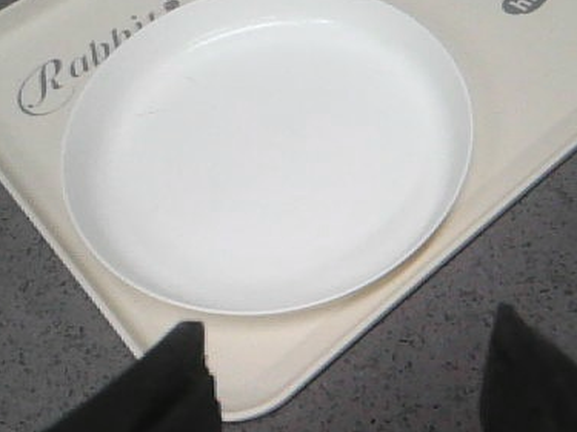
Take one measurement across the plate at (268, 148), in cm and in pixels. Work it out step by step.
True size ≈ 18.2 cm
Edge pixels: (64, 169), (471, 128)
Size in pixels = sqrt((471 - 64)^2 + (169 - 128)^2) = 409 px
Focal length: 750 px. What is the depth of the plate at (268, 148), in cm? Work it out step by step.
Distance = focal length * true size / size in pixels = 750 * 18.2 / 409 = 33.4 cm
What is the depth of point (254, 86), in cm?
37.4
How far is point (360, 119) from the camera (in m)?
0.359
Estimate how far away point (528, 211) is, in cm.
33.1
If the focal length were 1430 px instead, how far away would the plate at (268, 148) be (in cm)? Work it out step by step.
Distance = focal length * true size / size in pixels = 1430 * 18.2 / 409 = 63.6 cm
